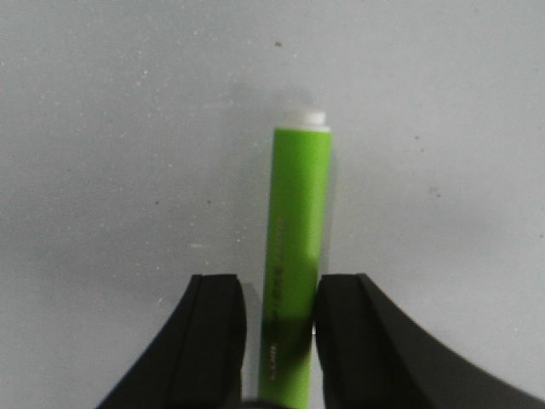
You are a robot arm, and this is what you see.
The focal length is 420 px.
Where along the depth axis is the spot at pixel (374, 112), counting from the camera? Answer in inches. 4.9 in.
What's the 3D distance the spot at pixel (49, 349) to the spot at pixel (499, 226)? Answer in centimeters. 14.4 cm.
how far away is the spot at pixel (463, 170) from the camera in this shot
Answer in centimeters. 12.6 cm.
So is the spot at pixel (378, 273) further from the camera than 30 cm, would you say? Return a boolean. False
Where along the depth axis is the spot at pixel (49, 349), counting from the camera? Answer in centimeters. 13.2 cm.
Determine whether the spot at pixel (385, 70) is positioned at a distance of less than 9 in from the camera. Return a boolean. True
